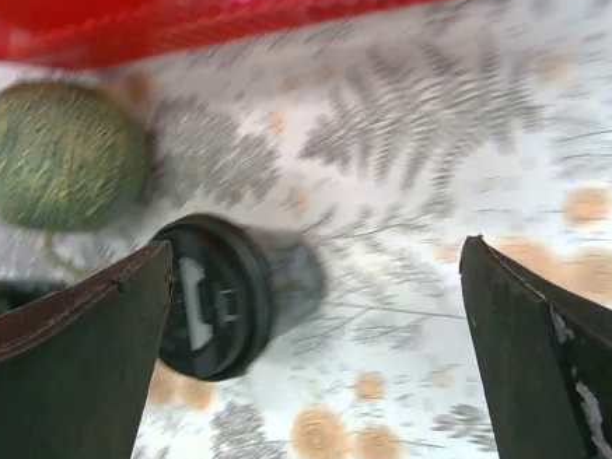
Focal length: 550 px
[request] Would the green netted melon remain out ahead of the end effector after it moves 0.1 metres forward? Return a boolean.
[reply] true
[request] Side of the small black disposable coffee cup with respect to the end effector: left or right? Tell me briefly.
[reply] left
[request] Looking at this photo, what's the depth of the small black disposable coffee cup? (in m) Tell me briefly.
[reply] Approximately 0.277 metres.
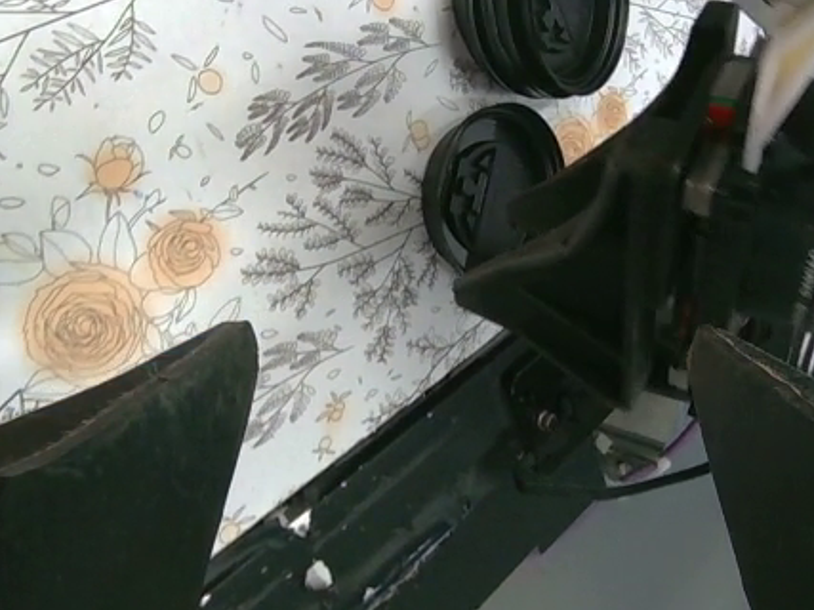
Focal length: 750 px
[request] Would the lid at column 502, row 151 remain out ahead of the end effector after it moves 0.1 metres forward? Return a boolean.
[reply] true
[request] Side of the lid at column 502, row 151 with respect to the end effector: left or right? Tell me briefly.
[reply] right
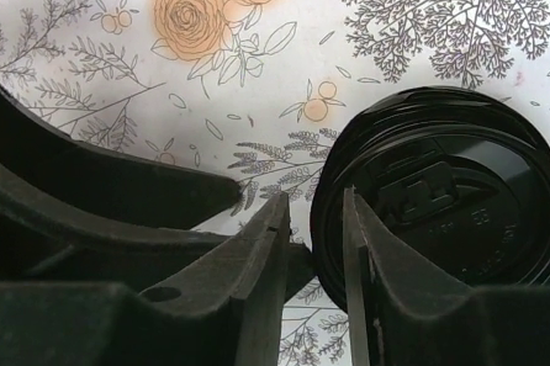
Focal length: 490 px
[request] Would the round black sip lid remain out ahead of the end effector after it moves 0.01 metres forward? Return a boolean.
[reply] true
[request] Side of the round black sip lid with respect to the end effector: left or right? Tell me briefly.
[reply] right
